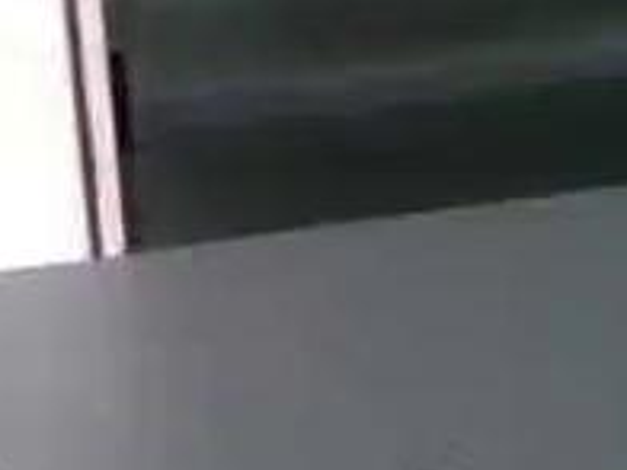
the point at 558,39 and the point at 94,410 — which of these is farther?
the point at 558,39

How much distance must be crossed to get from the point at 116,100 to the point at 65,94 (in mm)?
699

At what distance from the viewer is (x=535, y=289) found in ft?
1.62

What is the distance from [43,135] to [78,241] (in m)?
0.19

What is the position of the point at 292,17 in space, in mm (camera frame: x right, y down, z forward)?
(-31, -273, 1339)

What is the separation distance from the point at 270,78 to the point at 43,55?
0.60 meters

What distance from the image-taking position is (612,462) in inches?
14.62

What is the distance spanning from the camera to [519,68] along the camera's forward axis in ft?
3.76

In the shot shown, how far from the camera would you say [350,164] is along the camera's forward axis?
153.1 centimetres

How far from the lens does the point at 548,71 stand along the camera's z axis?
1.16 m

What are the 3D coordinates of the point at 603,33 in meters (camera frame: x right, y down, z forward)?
(0.310, -0.221, 1.221)

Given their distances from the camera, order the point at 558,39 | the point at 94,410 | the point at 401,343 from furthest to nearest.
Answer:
the point at 558,39, the point at 401,343, the point at 94,410

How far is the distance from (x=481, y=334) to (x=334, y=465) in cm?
11.2

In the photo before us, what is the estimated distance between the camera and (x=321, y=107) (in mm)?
1094

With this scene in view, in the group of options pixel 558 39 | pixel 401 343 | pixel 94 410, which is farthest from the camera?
pixel 558 39

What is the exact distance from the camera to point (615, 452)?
377 mm

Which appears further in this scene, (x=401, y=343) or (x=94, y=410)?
(x=401, y=343)

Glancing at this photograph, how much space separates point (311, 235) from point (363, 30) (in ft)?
2.49

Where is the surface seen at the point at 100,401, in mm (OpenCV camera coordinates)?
(-84, 65, 406)

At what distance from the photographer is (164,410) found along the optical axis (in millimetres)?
399

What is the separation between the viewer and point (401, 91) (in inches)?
43.86

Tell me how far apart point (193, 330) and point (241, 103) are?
636 millimetres
